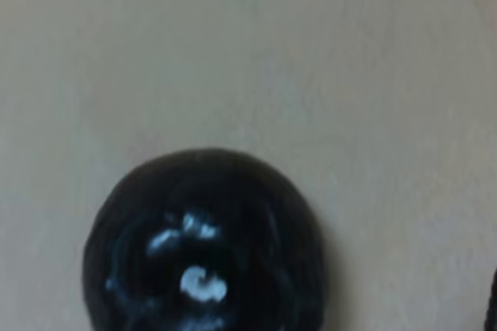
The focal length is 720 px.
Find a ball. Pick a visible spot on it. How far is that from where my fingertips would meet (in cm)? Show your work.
Where the fingertips would meet: at (210, 328), depth ≈ 12.0 cm
Ball: at (206, 275), depth ≈ 15.2 cm
Forward = object depth − fingertip depth = 15.2 − 12.0 = 3.2 cm
Right of the fingertips ≈ 0.0 cm
Down from the fingertips ≈ -0.3 cm
Straight-line distance = √(forward² + right² + down²) = √(3.2² + 0.0² + (-0.3)²) = 3.2 cm
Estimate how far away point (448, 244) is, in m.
0.199
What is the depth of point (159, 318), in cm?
15.3
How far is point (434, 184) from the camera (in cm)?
19.9
